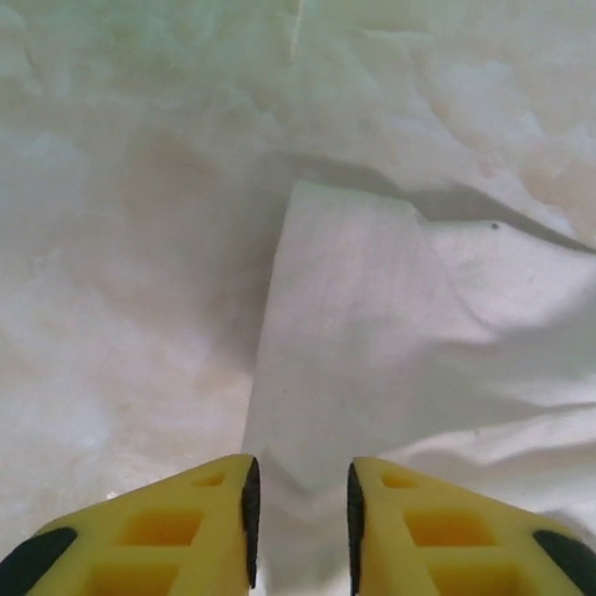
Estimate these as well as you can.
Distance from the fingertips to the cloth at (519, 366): 3.9 in.
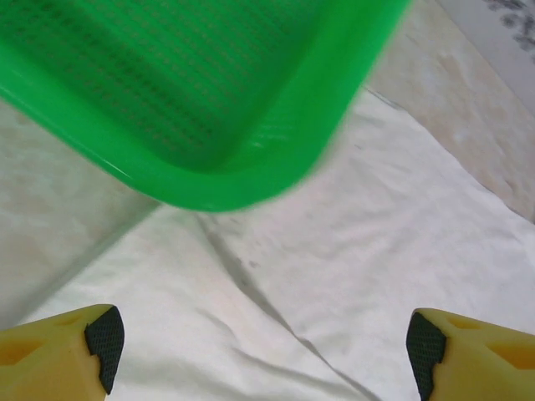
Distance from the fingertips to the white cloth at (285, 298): 6.4 in.
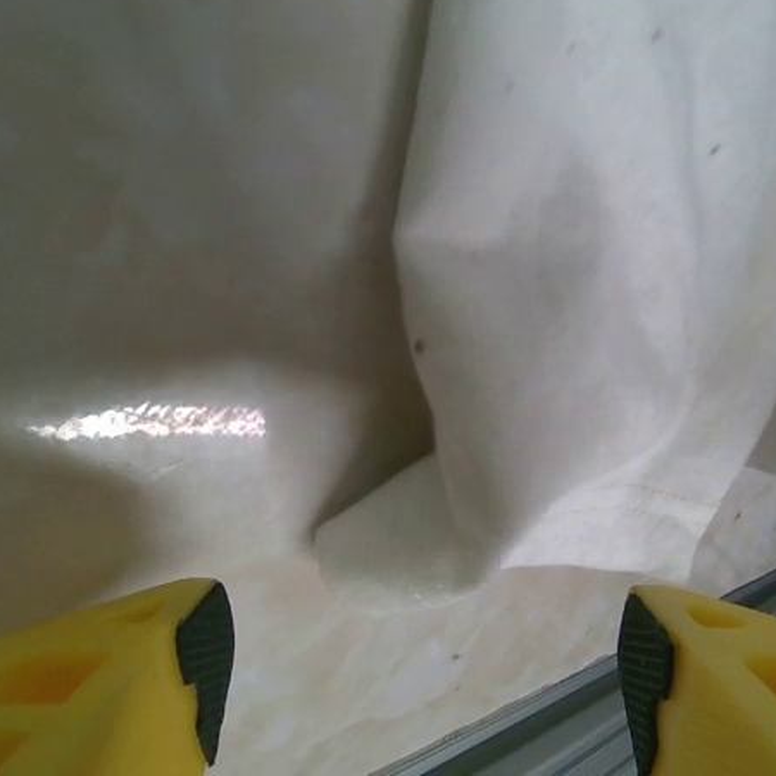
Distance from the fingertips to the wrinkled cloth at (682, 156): 4.4 in.
